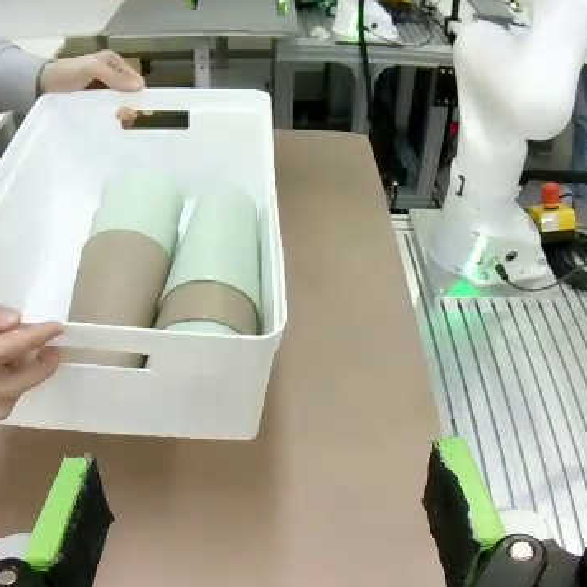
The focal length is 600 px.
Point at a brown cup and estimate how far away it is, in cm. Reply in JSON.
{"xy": [215, 302], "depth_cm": 45.0}
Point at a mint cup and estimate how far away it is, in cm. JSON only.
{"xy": [220, 249], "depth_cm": 50.3}
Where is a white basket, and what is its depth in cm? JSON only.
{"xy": [22, 239], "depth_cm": 54.1}
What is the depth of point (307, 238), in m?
0.835
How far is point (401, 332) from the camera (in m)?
0.696
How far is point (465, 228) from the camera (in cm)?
92.0
